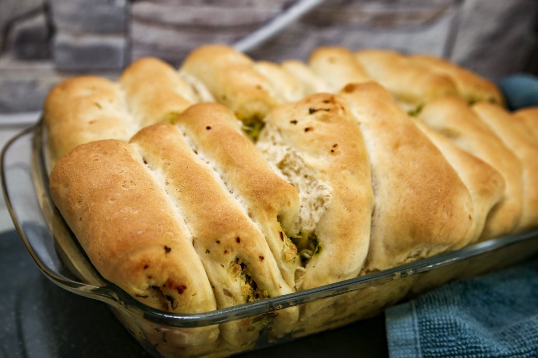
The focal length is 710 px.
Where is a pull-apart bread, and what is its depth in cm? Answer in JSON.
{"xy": [285, 176], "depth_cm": 35.9}
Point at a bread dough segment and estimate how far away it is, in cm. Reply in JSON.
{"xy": [217, 228], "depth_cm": 31.0}
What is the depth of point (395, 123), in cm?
37.9
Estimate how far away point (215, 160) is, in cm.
34.2
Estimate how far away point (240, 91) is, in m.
0.40
